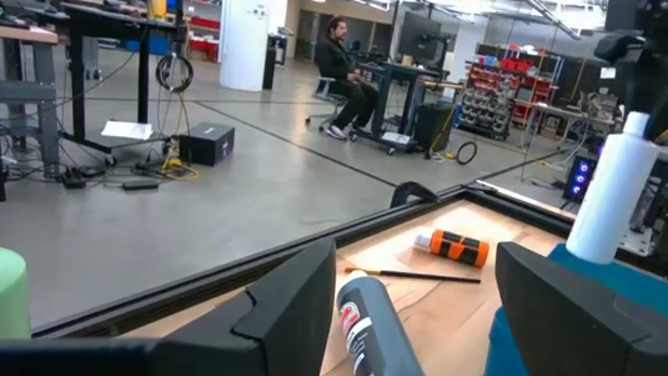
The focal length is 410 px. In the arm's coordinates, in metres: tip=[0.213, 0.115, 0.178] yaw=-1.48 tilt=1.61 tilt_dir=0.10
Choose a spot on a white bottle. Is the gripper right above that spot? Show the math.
White bottle: pixel (613, 195)
Going straight down, the gripper lands: below the picture
Gap right in the picture ≈ 0.242 m
Gap up in the picture ≈ 0.296 m
Picture right, in the arm's axes = (cos(yaw), sin(yaw)) = (cos(-1.48), sin(-1.48)) = (0.091, -0.996)
Picture up, in the arm's axes = (-sin(yaw), cos(yaw)) = (0.996, 0.091)
Move = gap right × picture right + gap up × picture up = 0.242 × (0.091, -0.996) + 0.296 × (0.996, 0.091) = (0.317, -0.214) m
New position = tip + move = (0.213, 0.115) + (0.317, -0.214) = (0.530, -0.099) m
Length of the move = √(0.317² + (-0.214)²) = 0.382 m
Lined up (within 0.02 m)? 0.382 ≥ 0.02, so no
